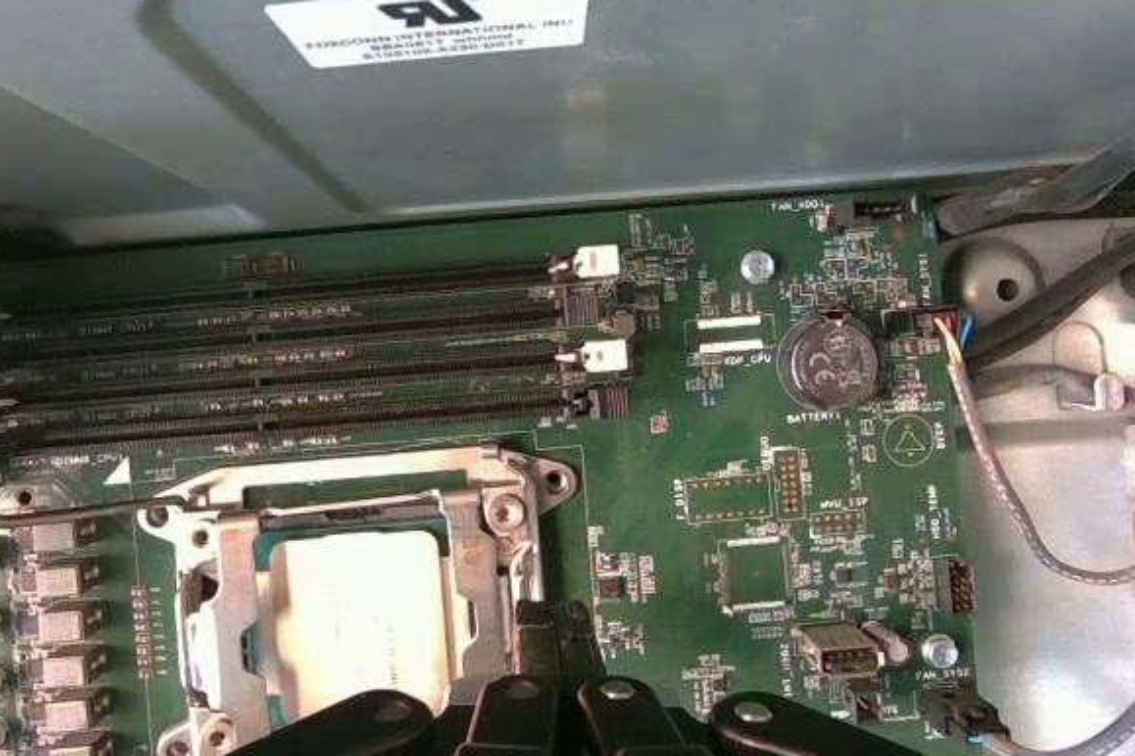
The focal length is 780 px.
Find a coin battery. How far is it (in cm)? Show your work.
Position in the image: (826, 361)
Edges: (779, 372), (877, 350)
Size in pixels = √((877 − 779)² + (372 − 350)²) = 100 px
Real size ≈ 2.3 cm
Depth = focal length × real size / size in pixels = 780 × 2.3 / 100 = 17.9 cm
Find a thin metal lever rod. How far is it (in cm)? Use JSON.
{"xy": [77, 514], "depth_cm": 17.1}
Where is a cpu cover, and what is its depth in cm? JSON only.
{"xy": [236, 600], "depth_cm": 16.7}
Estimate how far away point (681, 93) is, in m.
0.106
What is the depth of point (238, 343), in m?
0.181
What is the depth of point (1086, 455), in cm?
19.9
